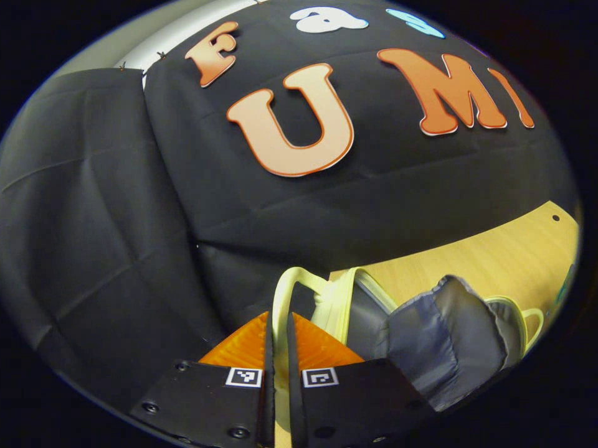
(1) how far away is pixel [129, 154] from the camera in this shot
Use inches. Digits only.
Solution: 17.8
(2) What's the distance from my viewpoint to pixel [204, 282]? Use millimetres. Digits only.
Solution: 625
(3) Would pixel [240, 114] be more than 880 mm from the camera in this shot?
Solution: nope
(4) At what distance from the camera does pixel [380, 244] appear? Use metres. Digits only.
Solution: 0.624
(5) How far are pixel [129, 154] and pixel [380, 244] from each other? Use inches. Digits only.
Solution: 36.5
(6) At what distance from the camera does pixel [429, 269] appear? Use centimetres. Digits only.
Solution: 47.8
